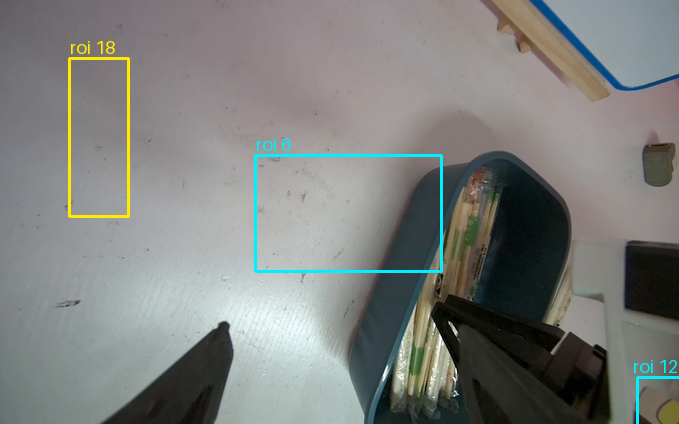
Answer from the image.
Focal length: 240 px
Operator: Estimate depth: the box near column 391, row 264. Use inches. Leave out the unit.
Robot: 8.5
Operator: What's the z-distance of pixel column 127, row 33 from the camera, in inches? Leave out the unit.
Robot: 5.7
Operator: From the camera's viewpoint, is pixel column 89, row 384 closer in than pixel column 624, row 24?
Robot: yep
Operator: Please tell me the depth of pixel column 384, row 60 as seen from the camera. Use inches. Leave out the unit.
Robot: 8.0
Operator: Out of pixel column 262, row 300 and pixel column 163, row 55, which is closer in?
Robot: pixel column 163, row 55
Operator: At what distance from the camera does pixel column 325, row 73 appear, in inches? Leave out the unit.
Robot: 7.4
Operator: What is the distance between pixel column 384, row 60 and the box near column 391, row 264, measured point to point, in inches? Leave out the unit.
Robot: 6.6
